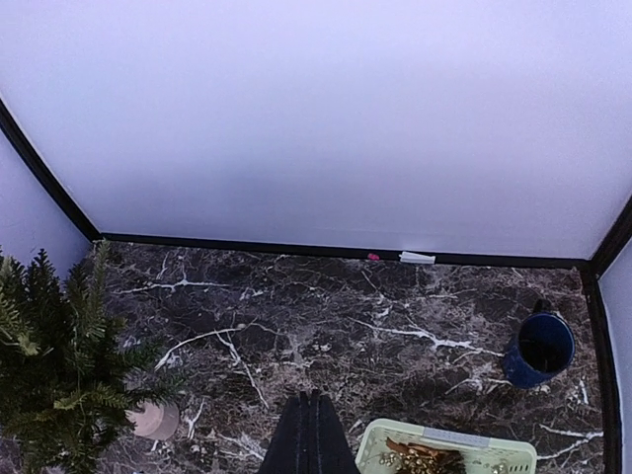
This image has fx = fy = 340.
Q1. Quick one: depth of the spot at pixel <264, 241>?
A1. 677 mm.

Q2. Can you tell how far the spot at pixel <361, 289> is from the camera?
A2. 552 mm.

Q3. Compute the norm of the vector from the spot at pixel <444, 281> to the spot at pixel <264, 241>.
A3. 355 mm.

